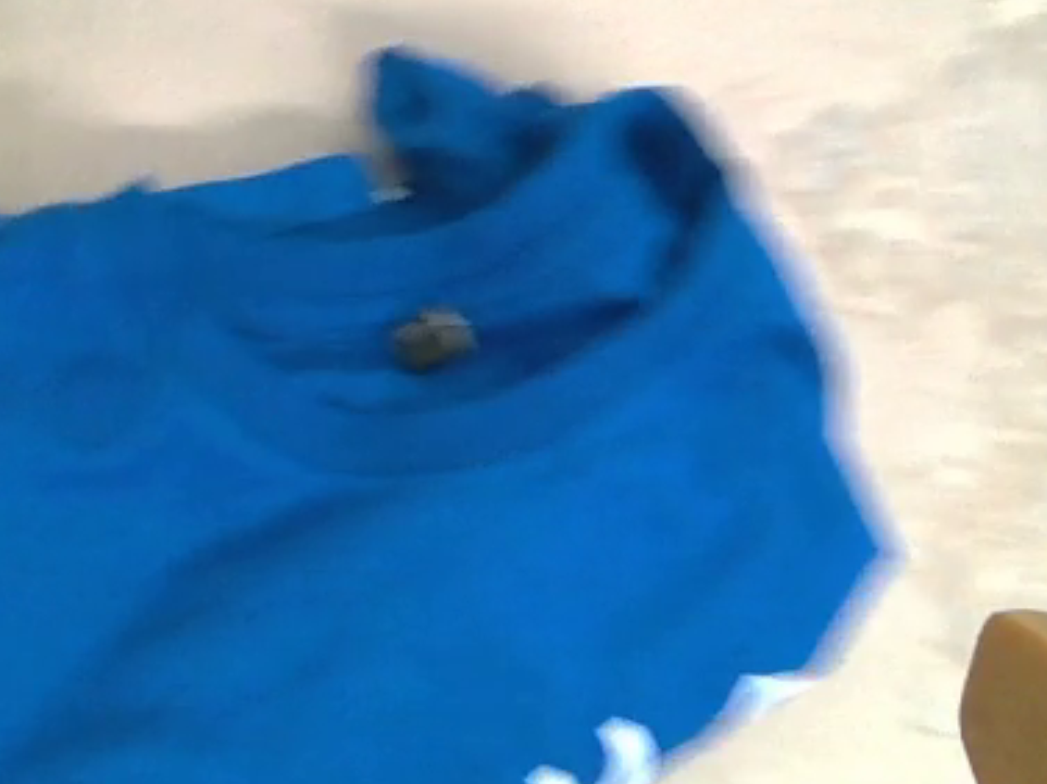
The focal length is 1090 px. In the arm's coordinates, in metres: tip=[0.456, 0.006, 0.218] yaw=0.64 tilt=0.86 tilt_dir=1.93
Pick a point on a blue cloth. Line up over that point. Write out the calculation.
Blue cloth: pixel (240, 607)
Spot straight below the gripper: (194, 672)
Gap right in the image: about 0.008 m
Gap up in the image: about 0.013 m
Image right, in the arm's axes = (cos(yaw), sin(yaw)) = (cos(0.64), sin(0.64)) = (0.802, 0.597)
Image up, in the arm's axes = (-sin(yaw), cos(yaw)) = (-0.597, 0.802)
Move = gap right * image right + gap up * image up = 0.008 * (0.802, 0.597) + 0.013 * (-0.597, 0.802) = (-0.001, 0.015) m
Goal = tip + move = (0.456, 0.006) + (-0.001, 0.015) = (0.455, 0.021) m
Length of the move = sqrt((-0.001)^2 + 0.015^2) = 0.015 m
Lined up already (within 0.02 m)? 0.015 < 0.02, so yes
